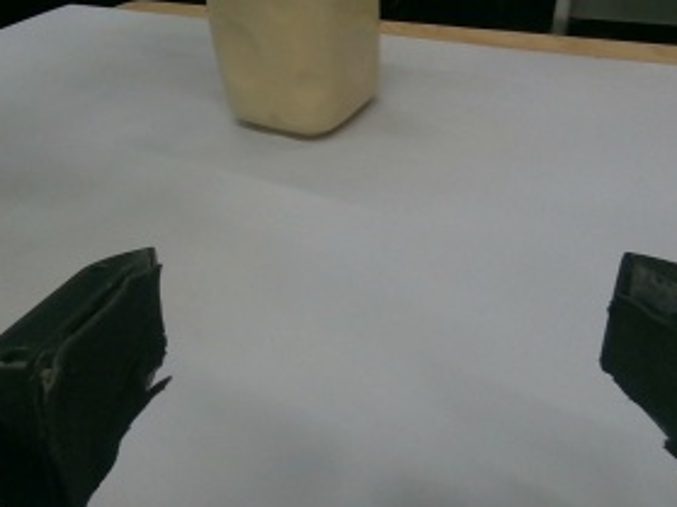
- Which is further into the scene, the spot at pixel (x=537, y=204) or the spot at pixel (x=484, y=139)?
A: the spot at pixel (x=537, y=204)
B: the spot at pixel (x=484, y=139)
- B
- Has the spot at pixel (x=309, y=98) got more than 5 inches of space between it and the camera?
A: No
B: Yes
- B
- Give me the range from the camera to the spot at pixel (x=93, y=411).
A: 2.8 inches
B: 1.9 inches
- A
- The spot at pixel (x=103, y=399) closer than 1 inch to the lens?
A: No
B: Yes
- A
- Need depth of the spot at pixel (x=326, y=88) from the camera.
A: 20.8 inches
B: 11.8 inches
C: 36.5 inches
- B
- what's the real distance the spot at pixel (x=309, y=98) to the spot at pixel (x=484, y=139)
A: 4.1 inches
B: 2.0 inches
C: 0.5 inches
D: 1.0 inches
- A
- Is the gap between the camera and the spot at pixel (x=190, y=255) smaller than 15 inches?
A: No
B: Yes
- B
